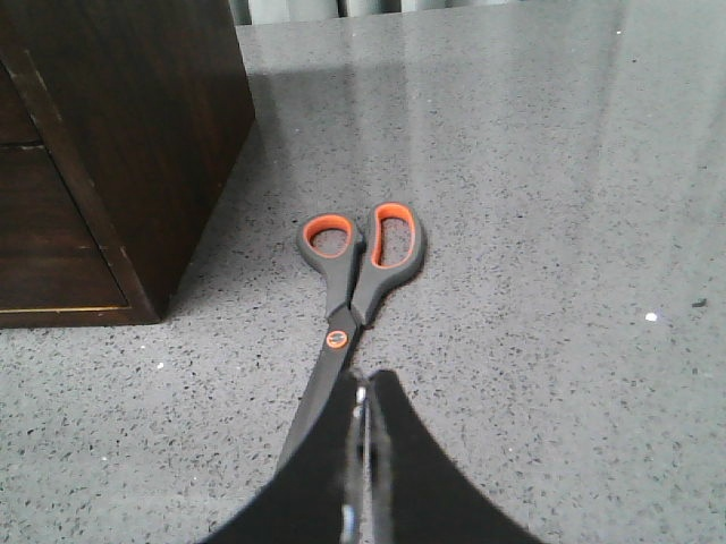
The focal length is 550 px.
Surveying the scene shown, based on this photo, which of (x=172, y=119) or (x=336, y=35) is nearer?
(x=172, y=119)

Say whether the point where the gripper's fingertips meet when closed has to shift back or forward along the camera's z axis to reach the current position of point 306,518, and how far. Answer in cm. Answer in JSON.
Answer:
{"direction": "back", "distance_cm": 5.2}

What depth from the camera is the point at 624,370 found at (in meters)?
0.263

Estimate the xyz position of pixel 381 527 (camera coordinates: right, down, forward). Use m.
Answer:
(0.002, 0.032, 0.068)

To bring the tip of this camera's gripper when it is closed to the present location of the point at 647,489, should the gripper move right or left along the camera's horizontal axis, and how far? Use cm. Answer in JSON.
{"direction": "right", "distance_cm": 10.9}

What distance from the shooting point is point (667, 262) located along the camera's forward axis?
1.031 ft

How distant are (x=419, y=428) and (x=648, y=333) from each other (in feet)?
0.756

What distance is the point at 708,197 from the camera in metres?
0.354

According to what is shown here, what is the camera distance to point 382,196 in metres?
0.395

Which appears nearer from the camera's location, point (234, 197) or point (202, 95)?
point (202, 95)

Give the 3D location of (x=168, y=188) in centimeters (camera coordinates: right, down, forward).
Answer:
(-11.7, -4.2, 32.9)

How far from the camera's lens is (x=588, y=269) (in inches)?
12.48

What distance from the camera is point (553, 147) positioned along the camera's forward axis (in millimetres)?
419

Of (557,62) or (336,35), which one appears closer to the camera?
(557,62)

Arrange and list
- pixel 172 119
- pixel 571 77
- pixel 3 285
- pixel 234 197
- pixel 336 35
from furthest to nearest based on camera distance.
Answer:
1. pixel 336 35
2. pixel 571 77
3. pixel 234 197
4. pixel 172 119
5. pixel 3 285

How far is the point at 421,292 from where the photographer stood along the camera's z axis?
317 millimetres

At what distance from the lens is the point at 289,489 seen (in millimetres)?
72

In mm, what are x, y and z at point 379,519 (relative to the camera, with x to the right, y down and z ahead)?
(2, 33, 72)

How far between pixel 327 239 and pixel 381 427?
0.912 ft

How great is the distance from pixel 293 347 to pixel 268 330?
2.1 cm

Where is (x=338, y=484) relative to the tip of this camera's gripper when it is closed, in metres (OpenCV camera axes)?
(-0.004, -0.002, -0.044)

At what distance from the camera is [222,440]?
0.844 feet

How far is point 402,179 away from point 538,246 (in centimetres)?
11.8

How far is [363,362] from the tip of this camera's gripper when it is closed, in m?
0.167

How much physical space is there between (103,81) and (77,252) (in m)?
0.085

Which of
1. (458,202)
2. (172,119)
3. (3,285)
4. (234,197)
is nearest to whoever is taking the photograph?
(3,285)

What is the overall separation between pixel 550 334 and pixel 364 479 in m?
0.199
